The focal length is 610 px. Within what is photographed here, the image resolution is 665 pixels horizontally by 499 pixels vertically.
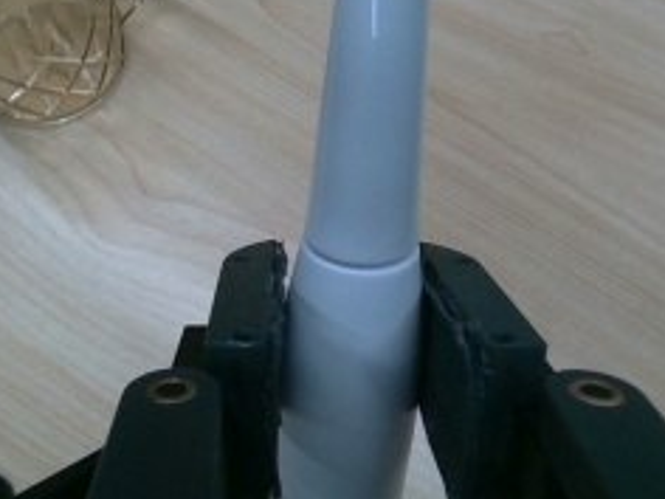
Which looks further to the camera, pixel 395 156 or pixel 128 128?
pixel 128 128

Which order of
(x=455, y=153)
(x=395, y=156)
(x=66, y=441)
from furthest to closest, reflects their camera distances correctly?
(x=455, y=153)
(x=66, y=441)
(x=395, y=156)

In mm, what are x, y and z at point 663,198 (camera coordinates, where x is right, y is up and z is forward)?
(132, 20, 253)

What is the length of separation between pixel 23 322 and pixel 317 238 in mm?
179

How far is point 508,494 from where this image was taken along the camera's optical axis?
0.256 ft

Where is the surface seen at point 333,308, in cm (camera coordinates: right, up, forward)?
(0.0, -0.8, 8.5)

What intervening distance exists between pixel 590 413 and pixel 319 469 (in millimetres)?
43

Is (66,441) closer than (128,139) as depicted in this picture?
Yes

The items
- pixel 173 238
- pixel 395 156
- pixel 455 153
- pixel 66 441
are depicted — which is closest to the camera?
pixel 395 156

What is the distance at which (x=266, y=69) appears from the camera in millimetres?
269

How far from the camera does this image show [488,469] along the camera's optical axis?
77 millimetres

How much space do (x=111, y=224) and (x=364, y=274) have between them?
18.0cm

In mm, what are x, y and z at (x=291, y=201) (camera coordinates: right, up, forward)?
(-17, 19, 245)

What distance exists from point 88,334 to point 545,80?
0.712ft

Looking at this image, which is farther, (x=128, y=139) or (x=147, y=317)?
(x=128, y=139)

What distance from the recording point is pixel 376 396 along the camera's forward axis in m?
0.090

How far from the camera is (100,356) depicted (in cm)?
21.7

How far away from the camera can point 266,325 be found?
7.8cm

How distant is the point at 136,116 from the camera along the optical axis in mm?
257

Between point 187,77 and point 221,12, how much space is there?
39 millimetres

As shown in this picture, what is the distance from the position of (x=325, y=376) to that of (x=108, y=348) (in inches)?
6.09

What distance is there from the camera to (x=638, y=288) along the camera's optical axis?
23.8 centimetres

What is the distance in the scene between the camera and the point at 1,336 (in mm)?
218
